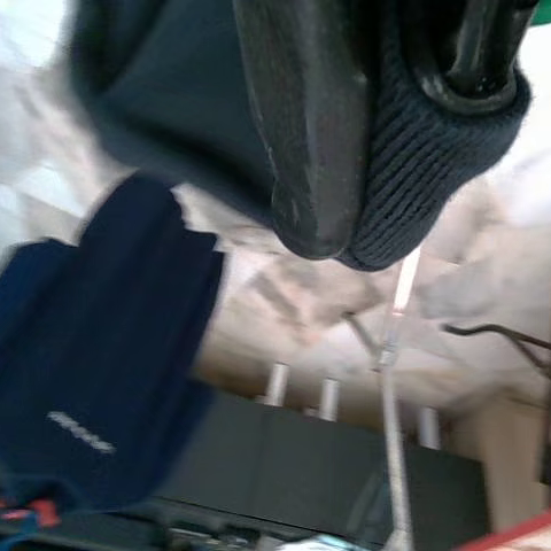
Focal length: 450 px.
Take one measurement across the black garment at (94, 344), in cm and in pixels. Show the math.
Actual size ≈ 46.6 cm
Opposite edges: (79, 508), (109, 196)
Size in pixels = √((109 − 79)² + (508 − 196)²) = 313 px
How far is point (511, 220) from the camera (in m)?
0.994
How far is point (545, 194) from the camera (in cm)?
94.9
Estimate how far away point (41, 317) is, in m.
0.560
